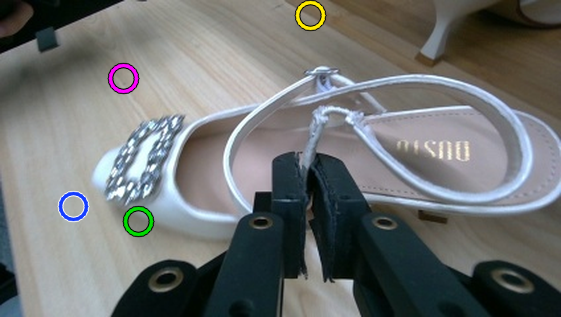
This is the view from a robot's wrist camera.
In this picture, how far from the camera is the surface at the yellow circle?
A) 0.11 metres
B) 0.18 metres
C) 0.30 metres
C
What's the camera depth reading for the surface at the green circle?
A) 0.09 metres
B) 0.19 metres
B
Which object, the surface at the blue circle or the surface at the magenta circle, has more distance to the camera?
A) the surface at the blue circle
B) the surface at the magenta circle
B
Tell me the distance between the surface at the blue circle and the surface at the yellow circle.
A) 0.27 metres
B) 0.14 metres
A
